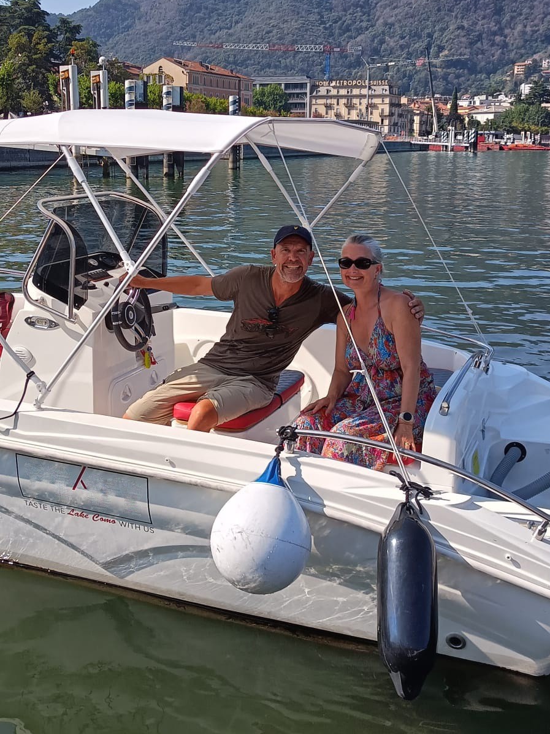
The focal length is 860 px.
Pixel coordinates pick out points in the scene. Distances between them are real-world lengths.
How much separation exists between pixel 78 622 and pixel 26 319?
1645mm

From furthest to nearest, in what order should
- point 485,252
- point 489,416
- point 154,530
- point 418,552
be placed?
1. point 485,252
2. point 489,416
3. point 154,530
4. point 418,552

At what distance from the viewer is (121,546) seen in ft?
14.1

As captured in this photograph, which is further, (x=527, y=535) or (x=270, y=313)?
(x=270, y=313)

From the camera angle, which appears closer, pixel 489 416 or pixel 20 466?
pixel 20 466

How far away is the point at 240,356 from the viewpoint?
15.9 ft

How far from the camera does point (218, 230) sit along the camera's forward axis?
837 inches

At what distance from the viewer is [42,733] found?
3.74 m

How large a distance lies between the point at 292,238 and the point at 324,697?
7.20 feet

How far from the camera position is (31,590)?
471 cm

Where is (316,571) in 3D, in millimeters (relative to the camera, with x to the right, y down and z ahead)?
(181, 898, 3907)

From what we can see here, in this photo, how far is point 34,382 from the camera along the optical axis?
184 inches

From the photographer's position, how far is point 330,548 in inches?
150

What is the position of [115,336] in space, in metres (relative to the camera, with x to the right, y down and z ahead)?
(-0.90, -0.17, 4.78)

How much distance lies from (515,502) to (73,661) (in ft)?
7.22

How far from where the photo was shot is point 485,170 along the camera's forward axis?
6263 cm

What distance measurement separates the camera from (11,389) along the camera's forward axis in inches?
189

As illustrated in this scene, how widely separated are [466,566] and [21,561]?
8.06 feet

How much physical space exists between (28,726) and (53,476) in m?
1.11

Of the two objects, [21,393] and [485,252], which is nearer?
[21,393]

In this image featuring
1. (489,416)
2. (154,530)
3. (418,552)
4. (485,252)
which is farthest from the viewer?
(485,252)

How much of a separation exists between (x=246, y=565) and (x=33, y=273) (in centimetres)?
232

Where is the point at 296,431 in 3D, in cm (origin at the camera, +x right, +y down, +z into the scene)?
(9, 29, 392)
